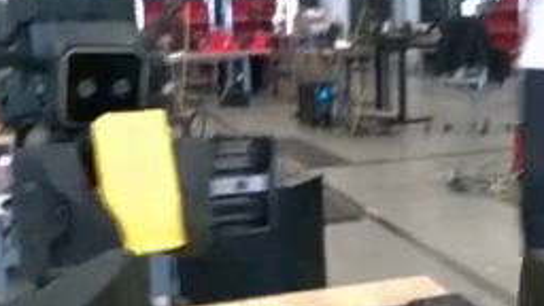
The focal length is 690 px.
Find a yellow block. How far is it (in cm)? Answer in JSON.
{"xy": [132, 134], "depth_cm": 29.4}
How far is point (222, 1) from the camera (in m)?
5.553
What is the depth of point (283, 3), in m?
5.542
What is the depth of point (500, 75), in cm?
580.6
